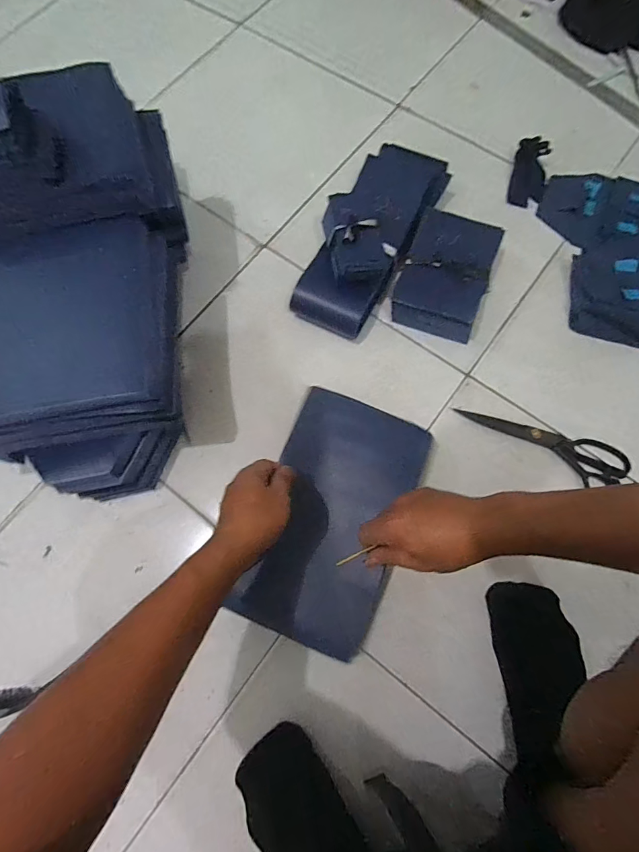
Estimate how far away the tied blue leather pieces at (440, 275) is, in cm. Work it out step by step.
Edges: (463, 217), (426, 333)
Actual size ~ 19.0 cm
Apparent size = sqrt((463 - 426)**2 + (333 - 217)**2) = 122 px
Focal length ~ 400 px
Depth = focal length * actual size / apparent size = 400 * 19.0 / 122 = 62.3 cm
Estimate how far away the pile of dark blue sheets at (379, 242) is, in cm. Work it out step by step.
Edges: (412, 150), (310, 323)
Actual size ~ 31.7 cm
Apparent size = sqrt((412 - 310)**2 + (323 - 150)**2) = 201 px
Depth = focal length * actual size / apparent size = 400 * 31.7 / 201 = 63.1 cm
